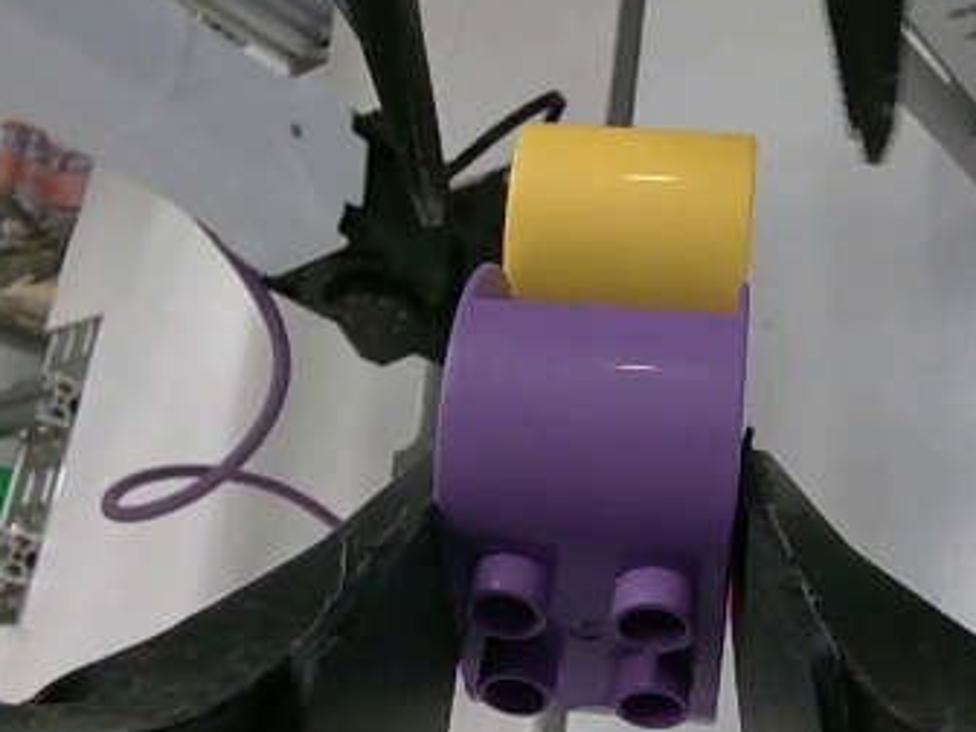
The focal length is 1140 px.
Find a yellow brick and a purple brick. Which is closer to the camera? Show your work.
Yellow brick: at (623, 210), depth ≈ 14.7 cm
Purple brick: at (588, 480), depth ≈ 11.7 cm
Depths: 11.7 < 14.7
Answer: purple brick
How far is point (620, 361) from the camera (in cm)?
12.0
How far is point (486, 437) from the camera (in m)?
0.117
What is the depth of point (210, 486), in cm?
48.5
